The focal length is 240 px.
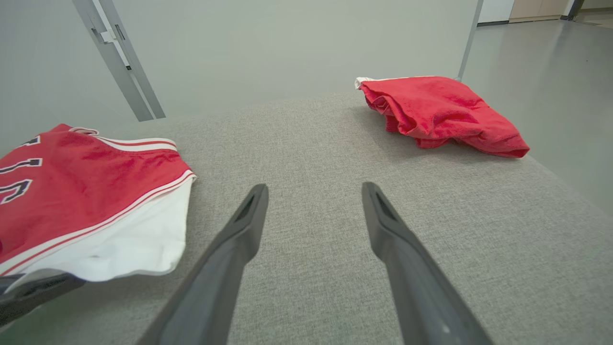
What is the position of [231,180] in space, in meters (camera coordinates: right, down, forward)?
(-0.077, 0.010, 0.247)

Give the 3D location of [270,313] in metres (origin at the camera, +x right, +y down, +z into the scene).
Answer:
(-0.023, 0.093, 0.153)

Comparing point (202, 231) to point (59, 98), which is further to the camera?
point (59, 98)

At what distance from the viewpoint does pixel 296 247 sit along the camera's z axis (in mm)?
185

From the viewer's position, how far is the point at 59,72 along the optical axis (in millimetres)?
576

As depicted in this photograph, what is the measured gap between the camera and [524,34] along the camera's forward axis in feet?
8.992

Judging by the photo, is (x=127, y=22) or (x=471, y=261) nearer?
(x=471, y=261)

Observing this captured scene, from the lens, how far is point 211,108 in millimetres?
715

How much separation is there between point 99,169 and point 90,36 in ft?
1.872

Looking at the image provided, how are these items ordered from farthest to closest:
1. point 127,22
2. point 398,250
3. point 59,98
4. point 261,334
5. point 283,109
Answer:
1. point 59,98
2. point 127,22
3. point 283,109
4. point 261,334
5. point 398,250

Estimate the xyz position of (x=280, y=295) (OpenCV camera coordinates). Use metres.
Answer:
(-0.016, 0.085, 0.160)

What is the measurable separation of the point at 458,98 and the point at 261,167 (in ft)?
0.877

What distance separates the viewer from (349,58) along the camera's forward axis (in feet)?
2.306

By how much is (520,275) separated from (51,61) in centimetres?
95.4

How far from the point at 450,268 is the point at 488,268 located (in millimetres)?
27

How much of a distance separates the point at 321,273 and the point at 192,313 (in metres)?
0.128

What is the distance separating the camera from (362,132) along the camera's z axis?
305mm

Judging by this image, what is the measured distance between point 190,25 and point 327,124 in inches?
19.88

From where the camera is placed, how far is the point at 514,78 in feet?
6.012

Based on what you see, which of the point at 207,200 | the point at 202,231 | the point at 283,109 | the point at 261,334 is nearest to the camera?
the point at 261,334

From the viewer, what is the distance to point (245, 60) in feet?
2.141

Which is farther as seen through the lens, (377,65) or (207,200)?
(377,65)

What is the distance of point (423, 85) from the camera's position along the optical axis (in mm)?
303
